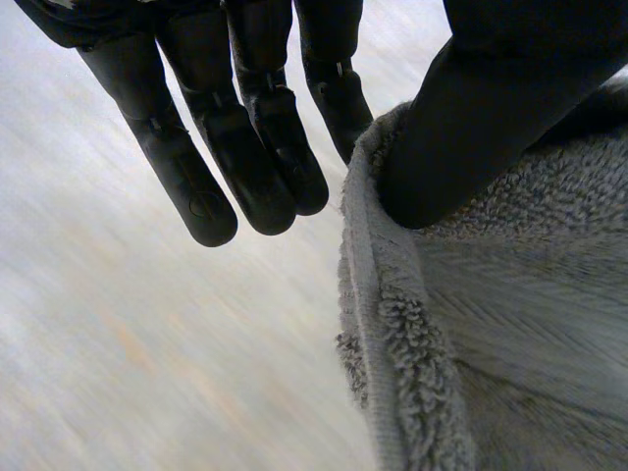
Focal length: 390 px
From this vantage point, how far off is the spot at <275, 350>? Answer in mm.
509 millimetres
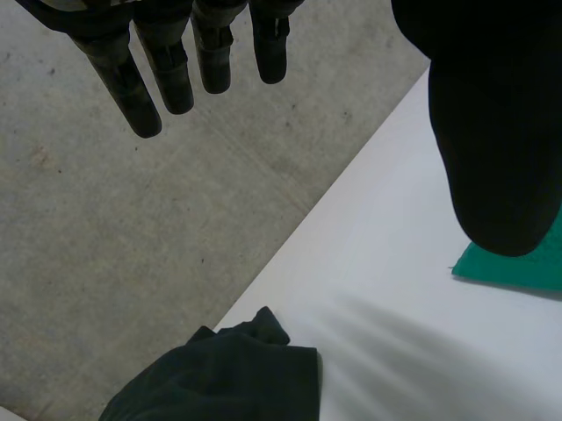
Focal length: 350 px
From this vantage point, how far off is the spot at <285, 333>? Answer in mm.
417 millimetres
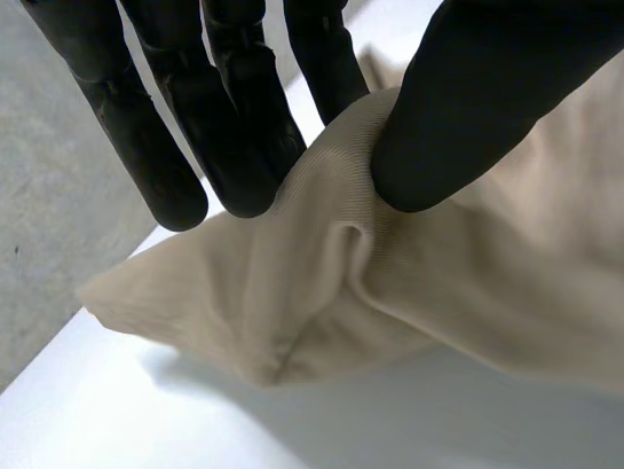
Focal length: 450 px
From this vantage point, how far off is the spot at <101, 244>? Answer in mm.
550 millimetres
